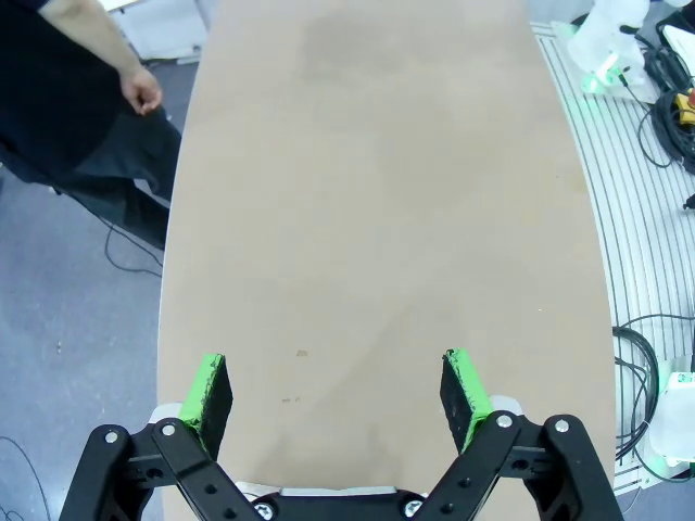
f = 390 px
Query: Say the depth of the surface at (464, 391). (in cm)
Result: approx. 11 centimetres
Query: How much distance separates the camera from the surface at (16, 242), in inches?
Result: approx. 56 inches
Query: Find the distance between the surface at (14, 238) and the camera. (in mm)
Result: approx. 1443 millimetres
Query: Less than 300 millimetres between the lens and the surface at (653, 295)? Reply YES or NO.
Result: NO
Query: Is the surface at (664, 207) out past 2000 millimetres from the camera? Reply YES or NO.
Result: NO
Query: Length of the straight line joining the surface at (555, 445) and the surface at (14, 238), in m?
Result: approx. 2.18 metres
